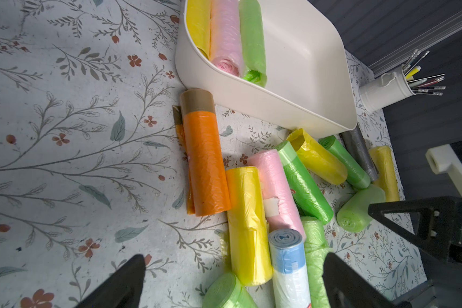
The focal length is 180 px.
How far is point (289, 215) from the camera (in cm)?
25.0
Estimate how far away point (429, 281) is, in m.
0.548
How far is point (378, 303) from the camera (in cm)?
6.3
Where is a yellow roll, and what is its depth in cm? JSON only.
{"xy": [251, 267], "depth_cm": 20.7}
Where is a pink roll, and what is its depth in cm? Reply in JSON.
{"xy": [282, 213], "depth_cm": 24.8}
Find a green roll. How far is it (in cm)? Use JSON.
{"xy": [310, 200], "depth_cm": 29.7}
